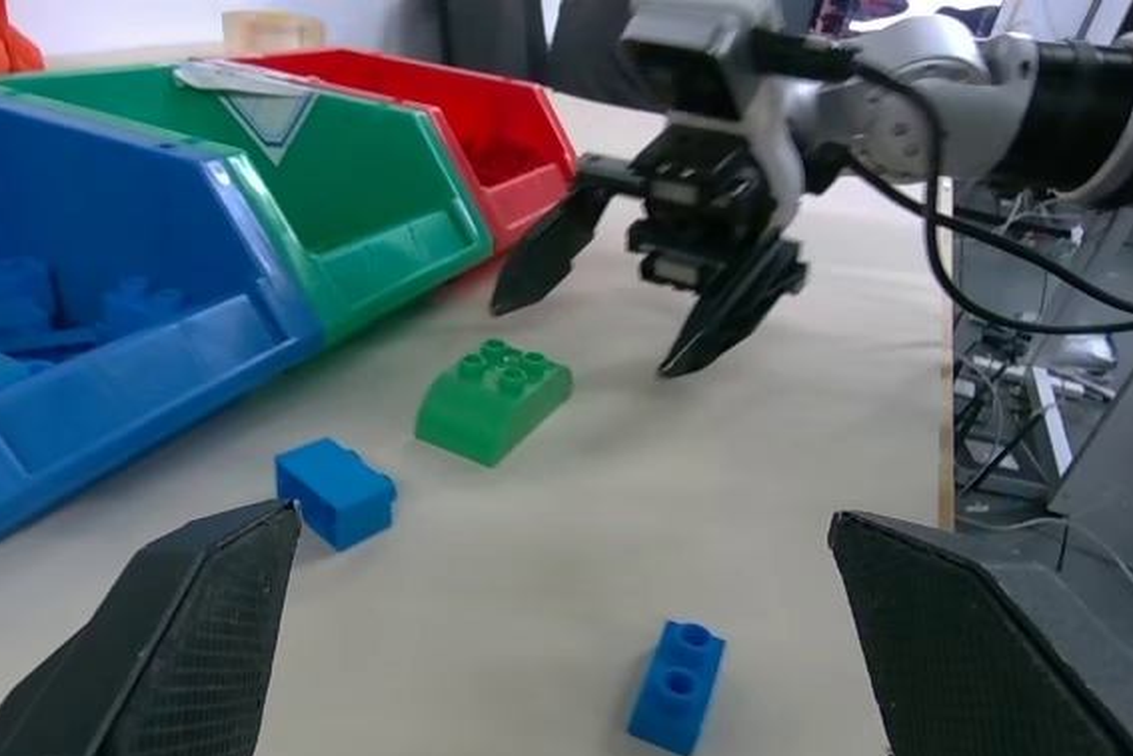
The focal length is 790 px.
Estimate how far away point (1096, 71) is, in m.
0.30
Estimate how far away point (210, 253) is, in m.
0.26
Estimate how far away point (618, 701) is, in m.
0.18
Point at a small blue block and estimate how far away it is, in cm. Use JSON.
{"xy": [674, 699], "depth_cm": 17.0}
